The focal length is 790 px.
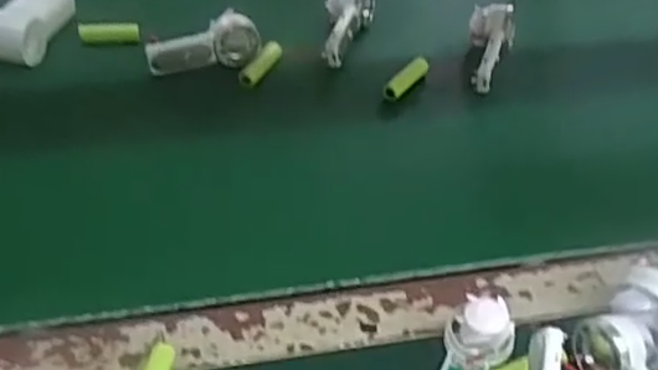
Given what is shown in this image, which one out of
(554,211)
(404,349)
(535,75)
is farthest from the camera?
(535,75)

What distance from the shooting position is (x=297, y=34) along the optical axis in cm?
69.6

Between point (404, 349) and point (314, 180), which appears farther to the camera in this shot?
point (314, 180)

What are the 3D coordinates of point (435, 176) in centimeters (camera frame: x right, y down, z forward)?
(8.6, -0.6, 63.8)

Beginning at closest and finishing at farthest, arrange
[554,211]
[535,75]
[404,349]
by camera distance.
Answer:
1. [404,349]
2. [554,211]
3. [535,75]

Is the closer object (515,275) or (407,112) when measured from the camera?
(515,275)

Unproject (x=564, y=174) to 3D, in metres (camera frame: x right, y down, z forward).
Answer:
(0.185, -0.008, 0.620)

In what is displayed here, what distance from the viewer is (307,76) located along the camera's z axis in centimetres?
67.1

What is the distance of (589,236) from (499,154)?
0.096 meters

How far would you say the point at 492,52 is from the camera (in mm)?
650

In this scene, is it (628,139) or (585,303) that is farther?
(628,139)

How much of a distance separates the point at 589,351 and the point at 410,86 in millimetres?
274

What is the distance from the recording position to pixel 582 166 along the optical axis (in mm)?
616

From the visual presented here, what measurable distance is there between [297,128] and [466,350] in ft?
0.882

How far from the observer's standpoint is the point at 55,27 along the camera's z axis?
667mm

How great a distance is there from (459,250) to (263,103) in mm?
201

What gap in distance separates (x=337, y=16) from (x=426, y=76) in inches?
3.64

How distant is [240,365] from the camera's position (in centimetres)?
46.4

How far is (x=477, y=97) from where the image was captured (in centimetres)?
65.9

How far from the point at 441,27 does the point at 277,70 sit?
0.155 m

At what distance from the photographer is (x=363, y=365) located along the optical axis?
46.6 centimetres

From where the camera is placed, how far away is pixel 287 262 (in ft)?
2.086

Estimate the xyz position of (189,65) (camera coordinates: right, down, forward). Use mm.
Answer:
(-114, -98, 647)
